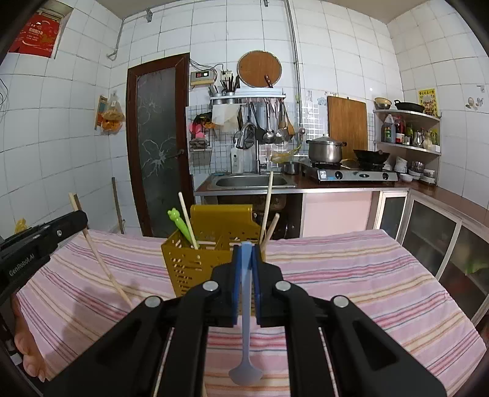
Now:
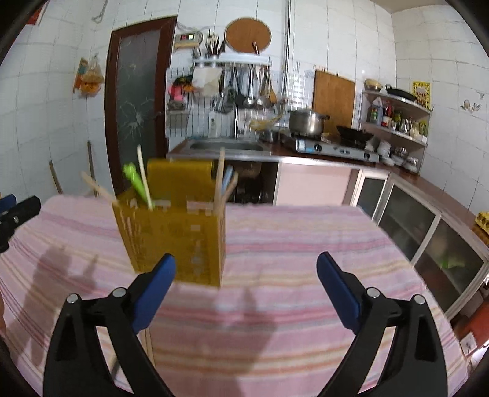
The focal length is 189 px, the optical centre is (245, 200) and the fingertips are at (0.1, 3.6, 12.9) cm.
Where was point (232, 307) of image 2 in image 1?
[274, 333]
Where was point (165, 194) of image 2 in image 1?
[208, 234]
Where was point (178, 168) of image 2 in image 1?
[219, 211]
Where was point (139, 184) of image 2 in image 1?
[183, 227]
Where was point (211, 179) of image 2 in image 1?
[251, 220]
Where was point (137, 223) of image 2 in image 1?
[185, 262]
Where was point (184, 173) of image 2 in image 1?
[225, 215]
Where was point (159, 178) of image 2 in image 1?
[202, 221]
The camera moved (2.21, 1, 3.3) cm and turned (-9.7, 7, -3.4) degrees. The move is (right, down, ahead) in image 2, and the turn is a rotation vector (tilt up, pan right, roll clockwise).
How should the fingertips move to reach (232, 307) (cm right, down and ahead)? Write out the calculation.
Match in image 1: (274, 333)
Lens distortion: too large to triangulate
Estimated depth ≈ 22.8 cm
Right of the camera ≈ -1.8 cm
Down from the camera ≈ 14.7 cm
From the fingertips = (right, down, depth) - fingertips = (-1.8, 14.7, 22.8) - (0.1, 3.6, 12.9) = (-1.9, 11.1, 9.9) cm
If I closed now, would that point be between the fingertips? no
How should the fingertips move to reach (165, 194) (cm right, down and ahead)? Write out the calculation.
Match in image 1: (208, 234)
Lens distortion: too large to triangulate
Estimated depth ≈ 28.2 cm
Right of the camera ≈ -12.7 cm
Down from the camera ≈ -1.1 cm
From the fingertips = (right, down, depth) - fingertips = (-12.7, -1.1, 28.2) - (0.1, 3.6, 12.9) = (-12.8, -4.7, 15.3) cm
If I closed now, would that point be between the fingertips? no
